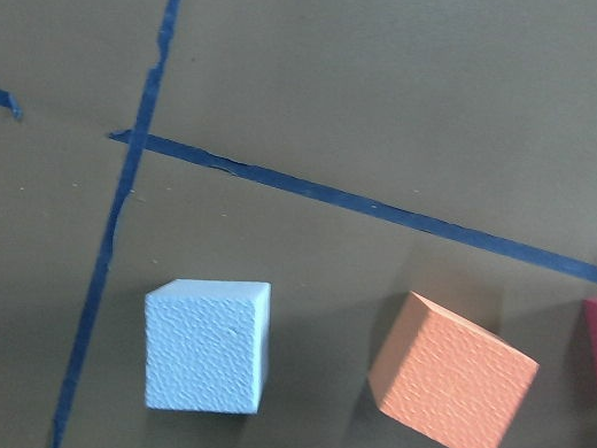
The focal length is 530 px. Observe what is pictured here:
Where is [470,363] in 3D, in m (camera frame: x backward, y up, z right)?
(-0.268, -0.070, 0.086)

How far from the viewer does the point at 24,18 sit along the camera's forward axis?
336 millimetres

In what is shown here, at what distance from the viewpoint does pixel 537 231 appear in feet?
1.064

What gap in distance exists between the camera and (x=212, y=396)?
265 mm

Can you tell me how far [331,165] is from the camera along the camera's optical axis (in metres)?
0.329

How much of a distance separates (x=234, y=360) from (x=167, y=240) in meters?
0.104

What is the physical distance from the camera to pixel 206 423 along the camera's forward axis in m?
0.336

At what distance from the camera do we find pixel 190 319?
0.268 metres

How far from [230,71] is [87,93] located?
92 mm

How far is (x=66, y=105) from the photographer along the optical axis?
336 mm

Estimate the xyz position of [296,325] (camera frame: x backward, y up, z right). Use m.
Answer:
(-0.332, -0.064, -0.001)

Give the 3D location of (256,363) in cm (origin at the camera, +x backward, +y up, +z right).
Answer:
(-27.4, -7.2, -2.2)

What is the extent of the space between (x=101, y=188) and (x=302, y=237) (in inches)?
5.19

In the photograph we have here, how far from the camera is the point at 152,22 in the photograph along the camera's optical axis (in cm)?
33.2

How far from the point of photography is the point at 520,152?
0.324m

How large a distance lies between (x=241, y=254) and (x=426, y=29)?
178mm

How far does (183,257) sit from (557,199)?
23.2 centimetres

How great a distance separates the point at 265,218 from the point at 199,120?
0.075m
